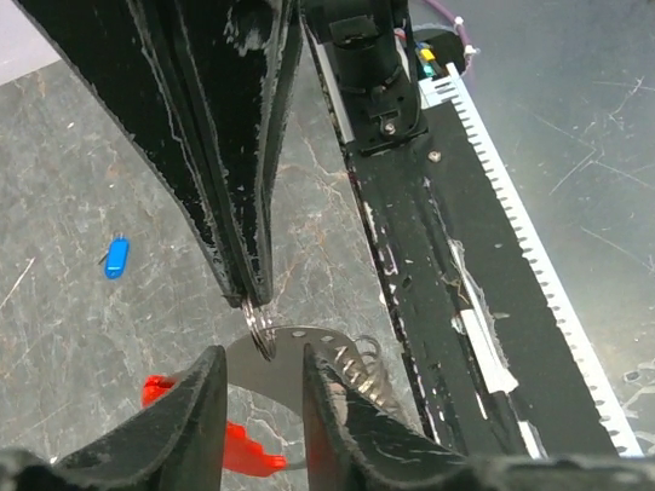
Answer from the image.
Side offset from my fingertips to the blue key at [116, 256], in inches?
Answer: Probably 6.3 inches to the left.
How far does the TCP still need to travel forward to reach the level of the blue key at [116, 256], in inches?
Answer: Looks like 11.9 inches.
